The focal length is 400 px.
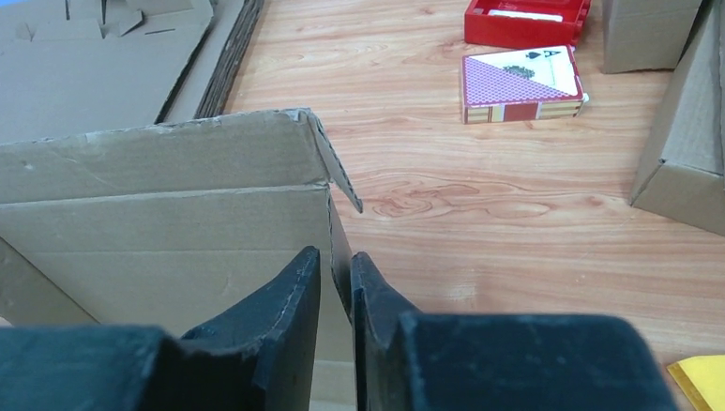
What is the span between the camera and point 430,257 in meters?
0.292

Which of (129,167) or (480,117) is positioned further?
(480,117)

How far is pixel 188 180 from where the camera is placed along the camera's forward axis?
144mm

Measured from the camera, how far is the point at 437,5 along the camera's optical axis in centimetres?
44.8

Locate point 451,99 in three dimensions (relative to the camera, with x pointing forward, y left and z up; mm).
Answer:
(369, -81, 96)

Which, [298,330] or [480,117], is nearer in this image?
[298,330]

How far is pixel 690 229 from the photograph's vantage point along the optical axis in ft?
0.874

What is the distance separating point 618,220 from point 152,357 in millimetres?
313

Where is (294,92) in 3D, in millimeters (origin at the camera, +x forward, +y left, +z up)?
(419, 72, 118)

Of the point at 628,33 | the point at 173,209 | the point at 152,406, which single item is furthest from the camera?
the point at 628,33

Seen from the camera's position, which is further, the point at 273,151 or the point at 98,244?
the point at 98,244

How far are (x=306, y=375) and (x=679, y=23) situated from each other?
1.185ft

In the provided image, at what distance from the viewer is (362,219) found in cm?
32.1

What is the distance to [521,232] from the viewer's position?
0.948 feet

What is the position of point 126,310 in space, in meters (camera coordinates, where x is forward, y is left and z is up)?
(0.222, 0.134, -0.059)

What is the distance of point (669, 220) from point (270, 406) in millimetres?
303

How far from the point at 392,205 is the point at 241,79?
0.251 m

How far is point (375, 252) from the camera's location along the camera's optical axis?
0.302 meters

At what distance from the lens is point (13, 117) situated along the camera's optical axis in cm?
46.3

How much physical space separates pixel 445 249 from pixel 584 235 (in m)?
0.094

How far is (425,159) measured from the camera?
1.114ft

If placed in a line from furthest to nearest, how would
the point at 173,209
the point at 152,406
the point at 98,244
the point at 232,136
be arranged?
the point at 98,244 > the point at 173,209 > the point at 232,136 > the point at 152,406

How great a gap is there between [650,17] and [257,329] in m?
0.362
